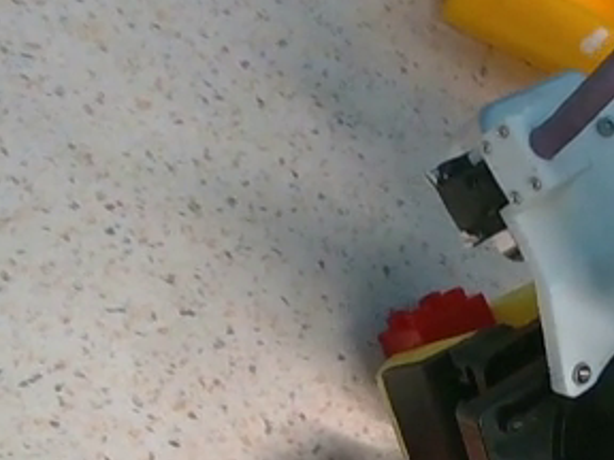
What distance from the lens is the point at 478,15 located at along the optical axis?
329 millimetres

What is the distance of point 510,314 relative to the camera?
0.919 ft

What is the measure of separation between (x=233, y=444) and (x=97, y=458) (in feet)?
0.15

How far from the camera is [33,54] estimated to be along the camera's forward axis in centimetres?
28.8

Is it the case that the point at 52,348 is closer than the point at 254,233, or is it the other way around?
the point at 52,348

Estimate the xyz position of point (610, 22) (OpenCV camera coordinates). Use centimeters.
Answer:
(14.9, -10.1, 40.0)

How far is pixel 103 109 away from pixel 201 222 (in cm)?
5.1

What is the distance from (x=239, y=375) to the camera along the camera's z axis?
0.29 meters

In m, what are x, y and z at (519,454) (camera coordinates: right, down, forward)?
(0.056, 0.059, 0.212)

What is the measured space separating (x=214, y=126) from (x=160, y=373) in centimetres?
9.1

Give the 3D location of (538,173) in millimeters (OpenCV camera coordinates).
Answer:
(54, -13, 191)

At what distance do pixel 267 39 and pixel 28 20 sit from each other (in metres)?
0.09

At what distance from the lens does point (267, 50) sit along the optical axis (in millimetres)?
324

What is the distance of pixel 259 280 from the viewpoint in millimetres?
304

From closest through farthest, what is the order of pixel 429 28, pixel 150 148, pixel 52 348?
pixel 52 348 → pixel 150 148 → pixel 429 28

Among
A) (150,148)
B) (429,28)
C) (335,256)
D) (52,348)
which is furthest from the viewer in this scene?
(429,28)

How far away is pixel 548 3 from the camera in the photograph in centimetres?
32.8

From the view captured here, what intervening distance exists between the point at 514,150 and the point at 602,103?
2.5 centimetres

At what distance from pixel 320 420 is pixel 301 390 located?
0.01 metres

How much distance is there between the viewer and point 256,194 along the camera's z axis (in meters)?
0.31

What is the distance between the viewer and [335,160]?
1.071 feet

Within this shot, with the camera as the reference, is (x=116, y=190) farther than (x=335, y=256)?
No
